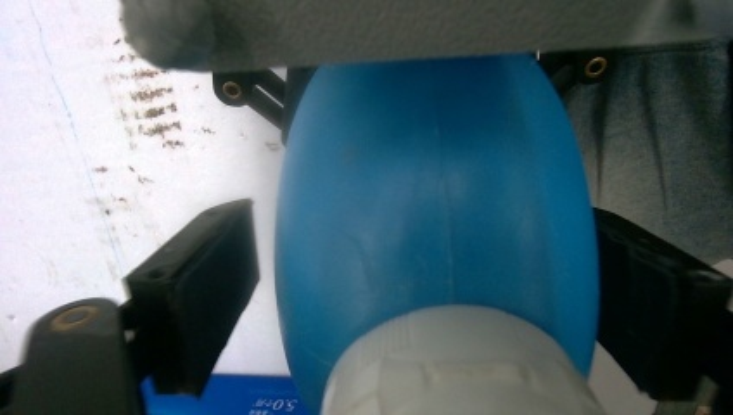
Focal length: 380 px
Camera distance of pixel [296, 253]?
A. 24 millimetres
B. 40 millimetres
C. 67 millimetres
C.

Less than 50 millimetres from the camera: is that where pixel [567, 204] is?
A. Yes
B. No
B.

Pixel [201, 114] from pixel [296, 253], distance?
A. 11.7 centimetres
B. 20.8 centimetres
B.

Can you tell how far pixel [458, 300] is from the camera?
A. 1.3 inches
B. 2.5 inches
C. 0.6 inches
B.

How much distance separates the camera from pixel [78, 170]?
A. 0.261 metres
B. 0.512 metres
A.

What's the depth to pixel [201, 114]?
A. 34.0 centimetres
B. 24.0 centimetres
B.

